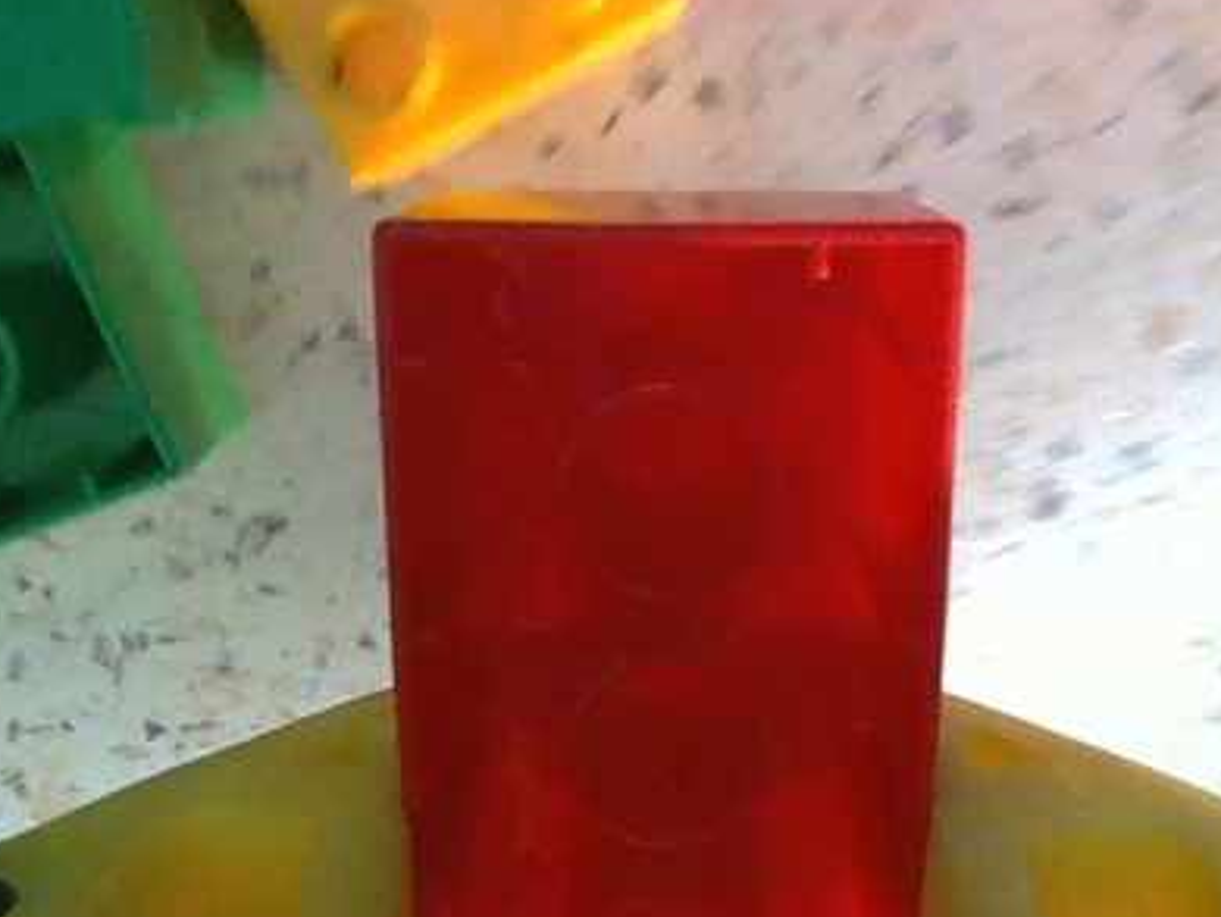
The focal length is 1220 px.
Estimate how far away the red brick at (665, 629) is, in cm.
6.6
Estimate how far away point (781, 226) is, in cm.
6.3
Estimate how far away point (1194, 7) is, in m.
0.117
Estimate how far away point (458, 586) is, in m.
0.066
